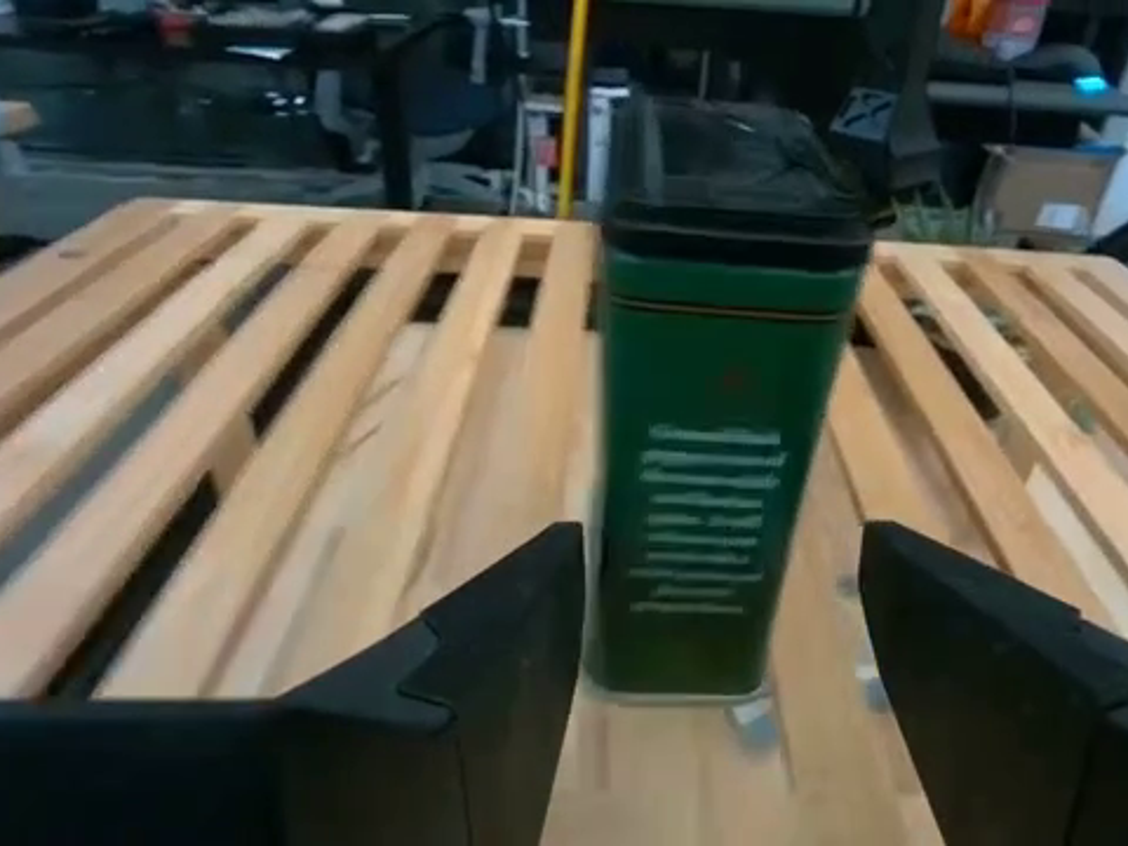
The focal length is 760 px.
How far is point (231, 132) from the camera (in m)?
2.867
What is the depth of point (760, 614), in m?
0.109
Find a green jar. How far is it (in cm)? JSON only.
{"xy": [734, 231], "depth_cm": 8.1}
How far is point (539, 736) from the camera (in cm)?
7.2
